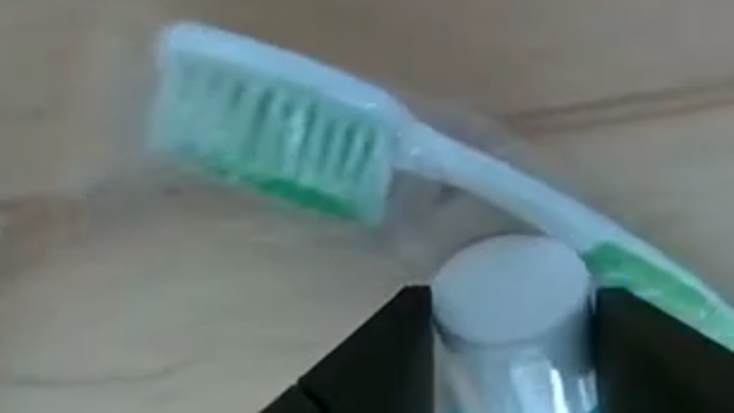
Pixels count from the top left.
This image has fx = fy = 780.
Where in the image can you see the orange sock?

I can't spot any orange sock.

Give a pixel on a white cap, and its distance along the optical axis in m.

column 512, row 294, 0.102 m

Find the depth of pixel column 248, row 289. Measure in m.

~0.115 m

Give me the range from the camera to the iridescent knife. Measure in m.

This photo doesn't show any iridescent knife.

